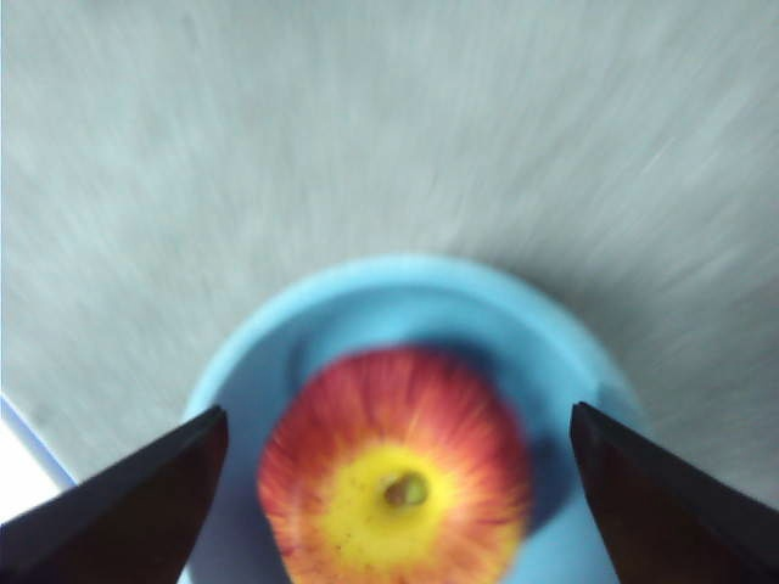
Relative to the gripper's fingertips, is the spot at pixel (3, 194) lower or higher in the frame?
Higher

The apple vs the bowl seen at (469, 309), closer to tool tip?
The apple

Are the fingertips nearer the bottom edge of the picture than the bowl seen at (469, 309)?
Yes

